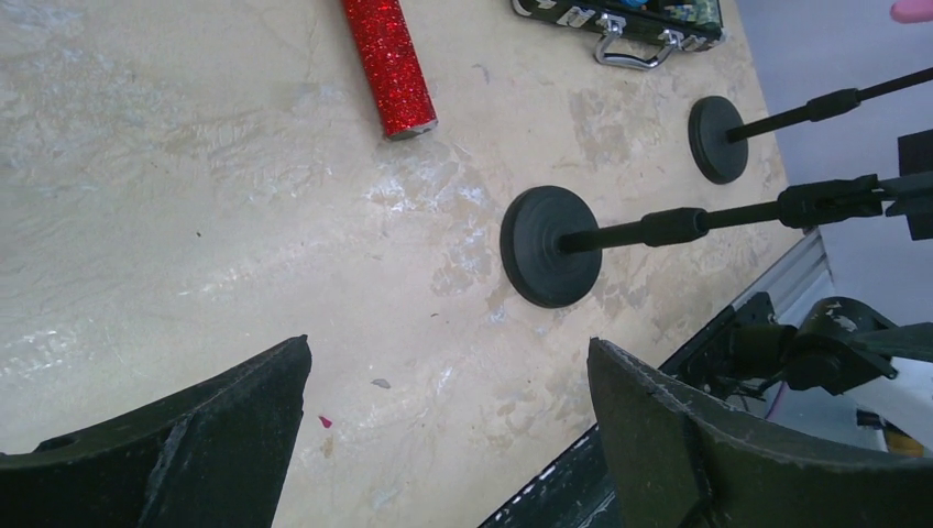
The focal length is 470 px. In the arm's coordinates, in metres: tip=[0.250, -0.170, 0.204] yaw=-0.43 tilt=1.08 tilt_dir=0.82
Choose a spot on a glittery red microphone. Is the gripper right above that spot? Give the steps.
Glittery red microphone: at (409, 121)
Where the gripper would land: (306, 340)
Offset right in the picture ≈ 0.052 m
Offset up in the picture ≈ 0.151 m
Picture right, in the arm's axes = (cos(yaw), sin(yaw)) = (cos(-0.43), sin(-0.43)) = (0.909, -0.417)
Picture up, in the arm's axes = (-sin(yaw), cos(yaw)) = (0.417, 0.909)
Move = offset right × picture right + offset up × picture up = 0.052 × (0.909, -0.417) + 0.151 × (0.417, 0.909) = (0.110, 0.116) m
Target = tip + move = (0.250, -0.170) + (0.110, 0.116) = (0.360, -0.054) m
Distance to move = √(0.110² + 0.116²) = 0.160 m
Lined up (within 0.02 m)? 0.160 ≥ 0.02, so no
